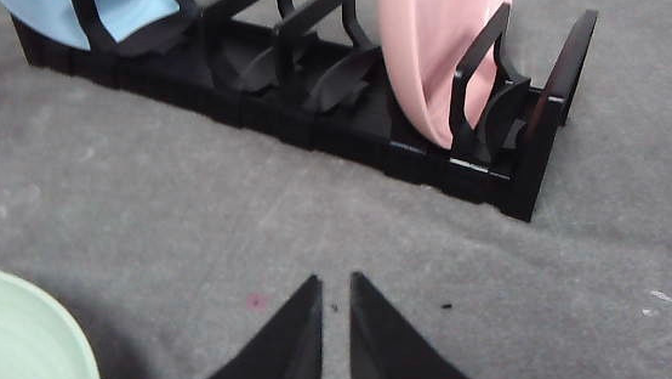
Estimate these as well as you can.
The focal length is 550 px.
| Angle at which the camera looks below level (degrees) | 41 degrees |
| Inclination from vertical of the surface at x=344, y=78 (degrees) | 61 degrees |
